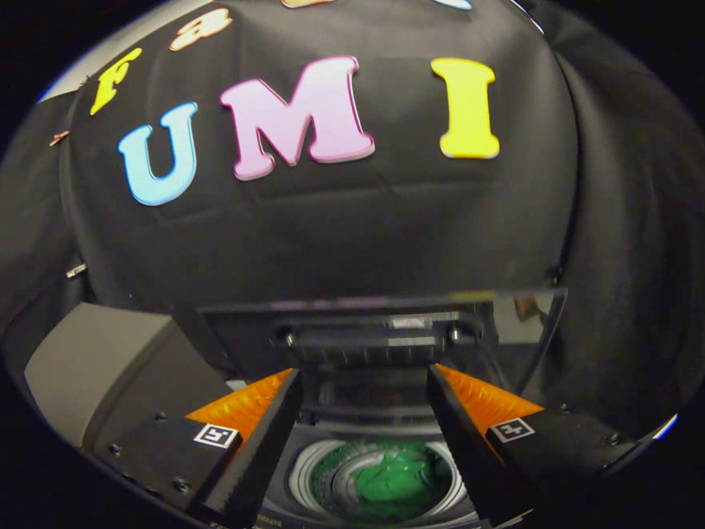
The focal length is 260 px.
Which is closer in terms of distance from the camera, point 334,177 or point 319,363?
point 319,363

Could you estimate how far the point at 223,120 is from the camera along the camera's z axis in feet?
1.738

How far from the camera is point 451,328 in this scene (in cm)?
21.5

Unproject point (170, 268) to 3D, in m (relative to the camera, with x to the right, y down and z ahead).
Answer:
(-0.669, 0.020, 0.763)

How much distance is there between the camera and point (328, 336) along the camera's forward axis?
0.241 metres

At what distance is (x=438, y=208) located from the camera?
0.649 m

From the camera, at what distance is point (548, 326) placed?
0.655 feet

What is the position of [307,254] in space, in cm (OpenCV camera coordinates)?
(-13.2, -3.1, 73.6)

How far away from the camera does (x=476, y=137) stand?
1.765ft

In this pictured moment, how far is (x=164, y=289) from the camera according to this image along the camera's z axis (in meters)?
0.812

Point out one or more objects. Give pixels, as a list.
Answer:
- washing machine [303, 480]

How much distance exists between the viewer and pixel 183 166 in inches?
23.21

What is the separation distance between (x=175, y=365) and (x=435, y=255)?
0.696 metres

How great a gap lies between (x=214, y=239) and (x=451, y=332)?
0.738 meters

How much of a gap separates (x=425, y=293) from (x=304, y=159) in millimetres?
582

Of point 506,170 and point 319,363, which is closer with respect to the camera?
point 319,363

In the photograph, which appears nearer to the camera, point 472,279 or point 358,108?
point 358,108

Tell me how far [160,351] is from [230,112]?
673 millimetres
